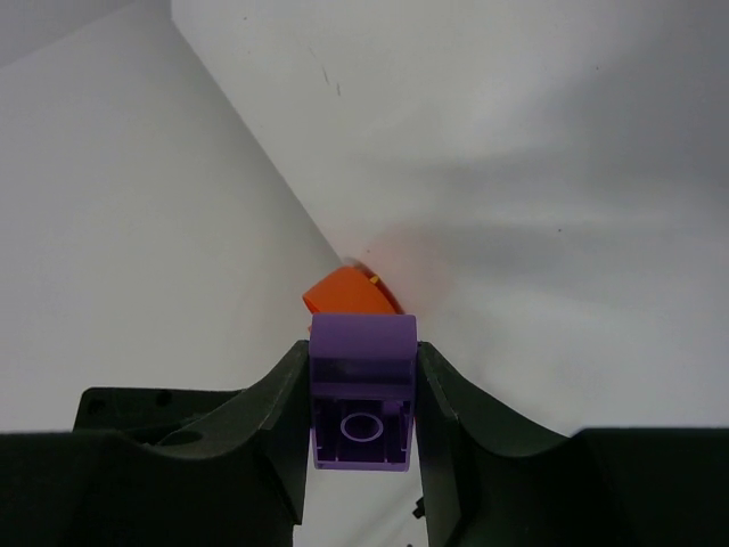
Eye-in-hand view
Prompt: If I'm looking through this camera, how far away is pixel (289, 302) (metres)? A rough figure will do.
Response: 0.83 metres

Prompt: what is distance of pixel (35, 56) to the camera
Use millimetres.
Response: 647 millimetres

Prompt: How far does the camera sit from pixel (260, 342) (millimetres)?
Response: 820 millimetres

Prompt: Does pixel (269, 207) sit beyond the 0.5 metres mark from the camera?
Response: yes

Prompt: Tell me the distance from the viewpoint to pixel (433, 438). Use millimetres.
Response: 99 millimetres

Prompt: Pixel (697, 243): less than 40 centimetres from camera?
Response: yes

